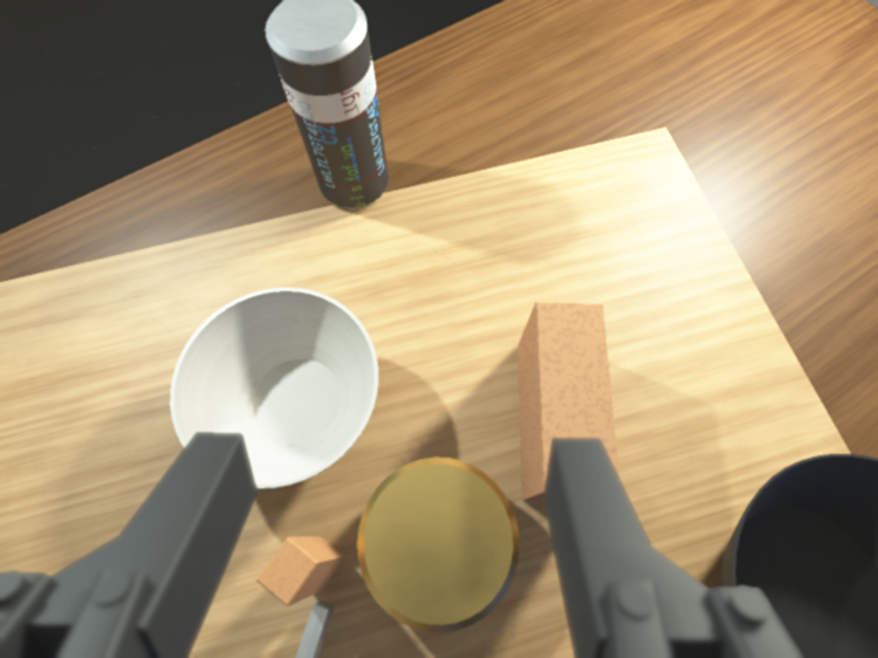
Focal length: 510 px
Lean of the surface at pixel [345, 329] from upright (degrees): 26
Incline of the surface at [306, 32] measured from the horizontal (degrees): 0
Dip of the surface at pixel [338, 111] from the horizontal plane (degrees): 90
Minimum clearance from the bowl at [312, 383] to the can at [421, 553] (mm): 26
